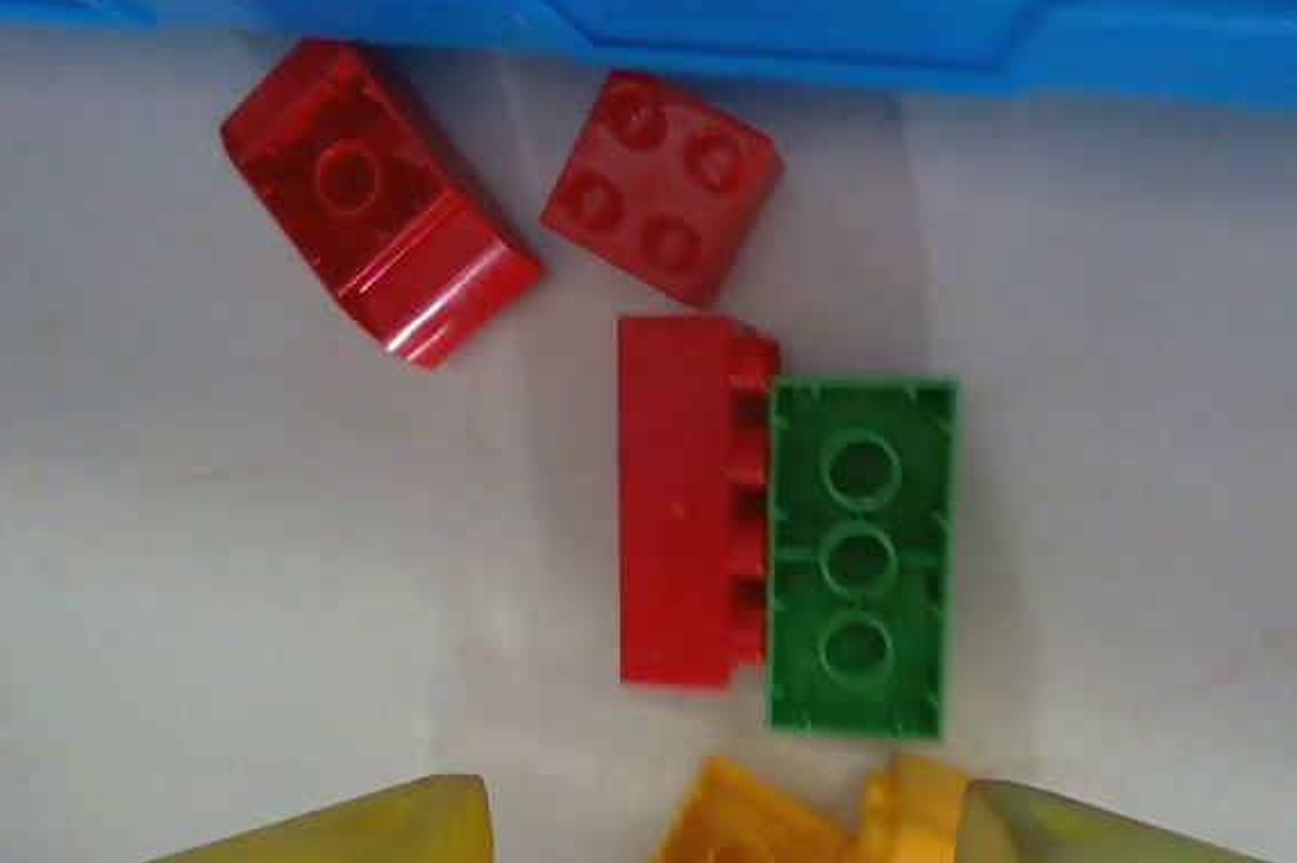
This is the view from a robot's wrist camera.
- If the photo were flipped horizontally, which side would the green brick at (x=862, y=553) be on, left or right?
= left
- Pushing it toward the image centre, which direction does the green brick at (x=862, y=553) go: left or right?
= left
